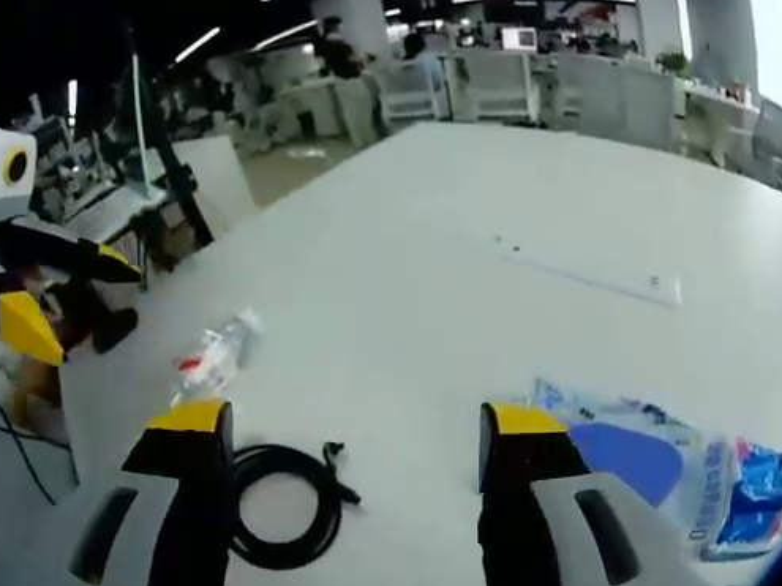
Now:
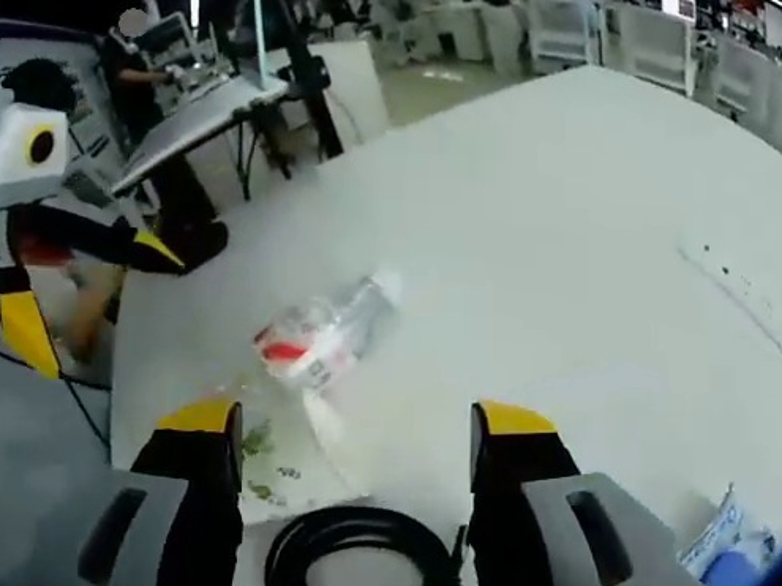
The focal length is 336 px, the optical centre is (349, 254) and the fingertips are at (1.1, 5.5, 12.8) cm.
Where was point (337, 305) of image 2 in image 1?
[218, 333]
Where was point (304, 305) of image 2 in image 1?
[199, 337]
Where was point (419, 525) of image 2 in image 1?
[299, 452]
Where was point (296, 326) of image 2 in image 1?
[196, 348]
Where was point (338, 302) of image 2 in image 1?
[219, 331]
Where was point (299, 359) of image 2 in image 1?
[199, 366]
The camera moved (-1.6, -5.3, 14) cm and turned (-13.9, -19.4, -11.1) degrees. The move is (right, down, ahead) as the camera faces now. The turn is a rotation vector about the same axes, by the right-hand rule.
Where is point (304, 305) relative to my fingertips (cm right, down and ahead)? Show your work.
Match in image 1: (199, 337)
Lens distortion: too large to triangulate
Depth ~ 23.0 cm
Right of the camera = (x - centre x) * depth / focal length = (304 - 349) * 23.0 / 336 = -3.1 cm
Down from the camera = (y - centre y) * depth / focal length = (305 - 254) * 23.0 / 336 = 3.5 cm
Offset = (right, down, depth) - fingertips = (-3.1, 3.5, 23.0) - (1.1, 5.5, 12.8) = (-4.2, -2.0, 10.2) cm
Between the fingers? no
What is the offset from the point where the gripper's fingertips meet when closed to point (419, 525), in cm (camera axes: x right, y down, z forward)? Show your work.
Match in image 1: (299, 452)
Lens distortion: too large to triangulate
Depth ~ 13.8 cm
Right of the camera ~ 3.9 cm
Down from the camera ~ 15.1 cm
Offset = (right, down, depth) - fingertips = (3.9, 15.1, 13.8) - (1.1, 5.5, 12.8) = (2.8, 9.6, 1.0) cm
Between the fingers? no
